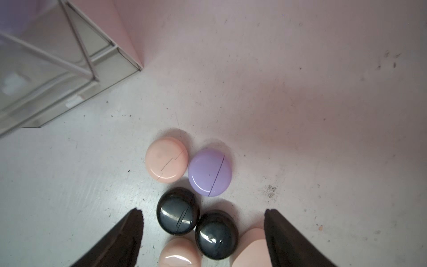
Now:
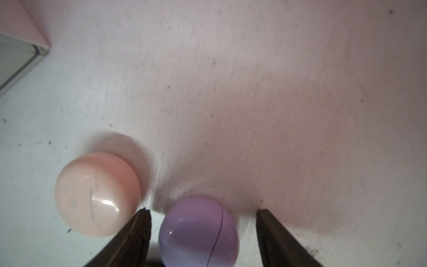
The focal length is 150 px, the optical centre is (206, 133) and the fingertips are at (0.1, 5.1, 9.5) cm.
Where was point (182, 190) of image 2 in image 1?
[201, 147]
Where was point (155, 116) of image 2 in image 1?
[191, 105]
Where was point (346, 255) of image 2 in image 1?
[291, 191]
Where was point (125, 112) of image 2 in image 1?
[176, 102]
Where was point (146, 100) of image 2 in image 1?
[188, 97]
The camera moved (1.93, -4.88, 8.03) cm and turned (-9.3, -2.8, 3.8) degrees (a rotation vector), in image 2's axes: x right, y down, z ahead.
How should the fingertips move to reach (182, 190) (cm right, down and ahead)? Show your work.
Match in image 1: (201, 147)
Lens distortion: small
Corrected for the turn = (201, 147) rotated by (9.3, 2.8, -3.8) degrees = (208, 123)
Shift in y = 123 - 190 = -67 px
Pixels from centre = 123 - 133 = -10 px
Depth = (focal length × move down - pixels from centre × move ahead) / shift = (150 × (-4.88) - (-10) × 8.03) / (-67) = (-732 - (-80.3)) / (-67) = -651.7 / (-67) = 9.7 cm
Right of the camera ≈ -1.6 cm
Down from the camera ≈ 3.5 cm
Offset = (right, down, depth) - fingertips = (-1.6, 3.5, 9.7) - (0.1, 5.1, 9.5) = (-1.7, -1.6, 0.2) cm
Would the fingertips close on that exact spot? maybe
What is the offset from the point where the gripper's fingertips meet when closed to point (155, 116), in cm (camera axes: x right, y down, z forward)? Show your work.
Match in image 1: (191, 105)
Lens distortion: small
Corrected for the turn = (191, 105) rotated by (9.3, 2.8, -3.8) degrees = (195, 80)
Shift in x = 195 - 155 = 40 px
Pixels from centre = 195 - 206 = -11 px
Depth = (focal length × move right - pixels from centre × move ahead) / shift = (150 × 1.93 - (-11) × 8.03) / 40 = (289.5 - (-88.33)) / 40 = 377.83 / 40 = 9.4 cm
Right of the camera = (x - centre x) × depth / focal length = (155 - 206) × 9.4 / 150 = -3.2 cm
Down from the camera = (y - centre y) × depth / focal length = (116 - 133) × 9.4 / 150 = -1.1 cm
Offset = (right, down, depth) - fingertips = (-3.2, -1.1, 9.4) - (0.1, 5.1, 9.5) = (-3.3, -6.2, -0.1) cm
Would the fingertips close on that exact spot? no
